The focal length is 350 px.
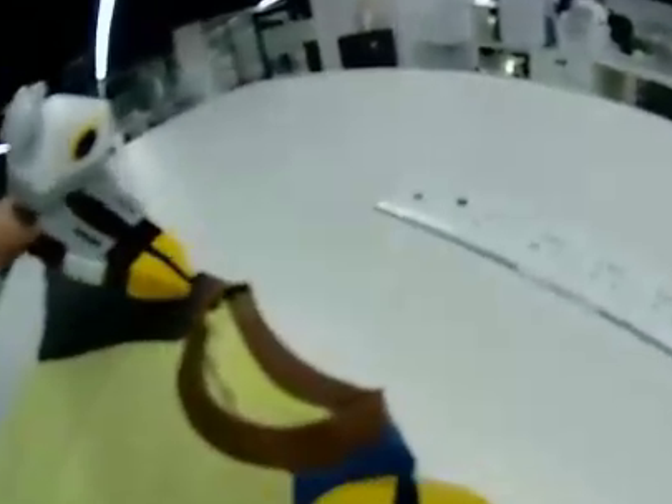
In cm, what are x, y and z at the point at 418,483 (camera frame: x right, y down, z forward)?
(2.5, 7.5, 9.3)

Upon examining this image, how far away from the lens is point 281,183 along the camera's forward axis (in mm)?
361

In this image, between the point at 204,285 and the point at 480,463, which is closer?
the point at 480,463

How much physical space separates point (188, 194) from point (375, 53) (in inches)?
88.88

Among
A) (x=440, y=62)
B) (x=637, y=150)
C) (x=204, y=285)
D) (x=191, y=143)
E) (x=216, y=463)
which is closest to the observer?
(x=216, y=463)

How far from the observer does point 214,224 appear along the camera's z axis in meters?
0.324

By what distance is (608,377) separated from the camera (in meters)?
0.114

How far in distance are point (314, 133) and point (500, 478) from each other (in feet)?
1.576

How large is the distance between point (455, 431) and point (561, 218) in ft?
0.592

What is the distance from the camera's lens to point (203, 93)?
5175mm

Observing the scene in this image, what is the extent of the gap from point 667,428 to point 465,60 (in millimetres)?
2856

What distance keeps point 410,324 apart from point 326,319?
0.046m

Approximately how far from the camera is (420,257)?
211 mm

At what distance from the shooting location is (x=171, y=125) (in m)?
1.244

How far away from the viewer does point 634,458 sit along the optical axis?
0.264 feet

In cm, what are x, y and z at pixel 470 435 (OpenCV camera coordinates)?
(5.2, 7.2, 11.5)

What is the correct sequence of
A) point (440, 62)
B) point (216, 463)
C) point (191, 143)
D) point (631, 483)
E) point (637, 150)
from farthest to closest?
point (440, 62)
point (191, 143)
point (637, 150)
point (216, 463)
point (631, 483)

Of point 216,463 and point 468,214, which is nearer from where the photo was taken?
point 216,463

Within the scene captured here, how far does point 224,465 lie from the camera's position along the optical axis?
0.411 ft

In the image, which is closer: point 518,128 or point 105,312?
point 105,312

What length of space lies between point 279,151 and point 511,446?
17.22 inches

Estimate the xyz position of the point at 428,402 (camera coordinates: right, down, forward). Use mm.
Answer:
(38, 63, 133)

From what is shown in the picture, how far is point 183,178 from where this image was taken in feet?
1.634
